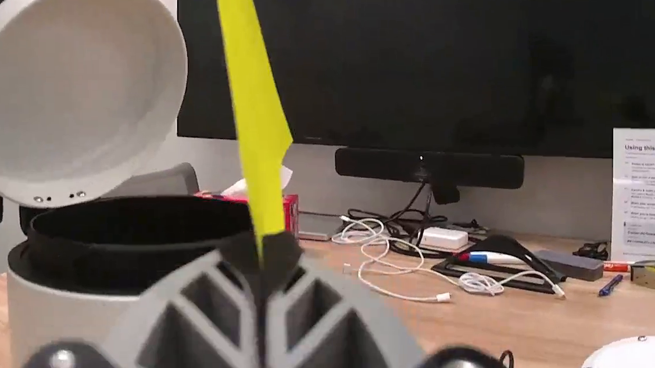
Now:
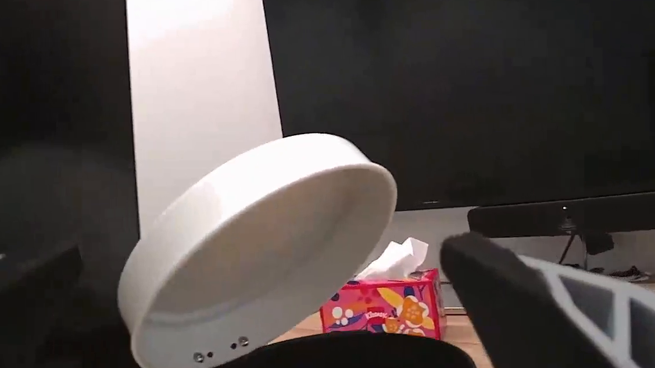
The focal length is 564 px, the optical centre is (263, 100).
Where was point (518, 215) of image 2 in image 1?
[378, 158]
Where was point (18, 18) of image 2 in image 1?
out of view
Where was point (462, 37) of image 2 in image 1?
out of view
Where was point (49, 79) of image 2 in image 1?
out of view
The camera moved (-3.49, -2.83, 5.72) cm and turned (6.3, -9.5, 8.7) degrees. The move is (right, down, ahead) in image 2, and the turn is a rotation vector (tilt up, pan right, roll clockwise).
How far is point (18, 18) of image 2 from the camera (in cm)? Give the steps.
In image 1: out of view, so can't triangulate
Estimated depth ≈ 31.1 cm
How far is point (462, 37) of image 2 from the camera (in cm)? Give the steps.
In image 1: out of view, so can't triangulate
Estimated depth ≈ 136.1 cm
